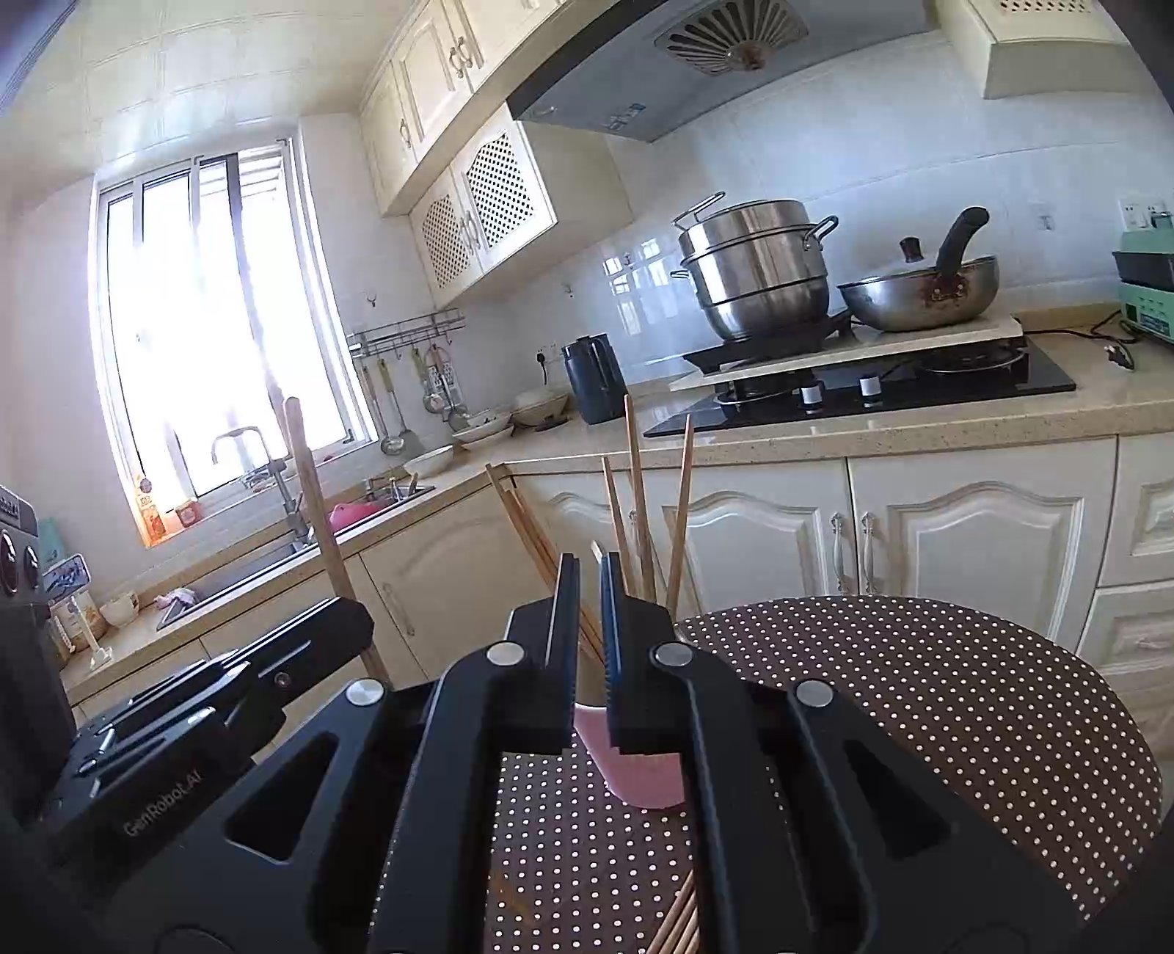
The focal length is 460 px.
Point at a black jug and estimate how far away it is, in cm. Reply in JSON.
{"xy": [593, 369], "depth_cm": 119.2}
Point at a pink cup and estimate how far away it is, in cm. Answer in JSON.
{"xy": [637, 780], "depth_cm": 22.3}
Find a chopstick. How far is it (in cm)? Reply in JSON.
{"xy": [682, 501], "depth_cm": 26.9}
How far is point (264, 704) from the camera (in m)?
0.08
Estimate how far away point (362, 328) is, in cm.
144.0
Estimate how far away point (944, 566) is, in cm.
47.4
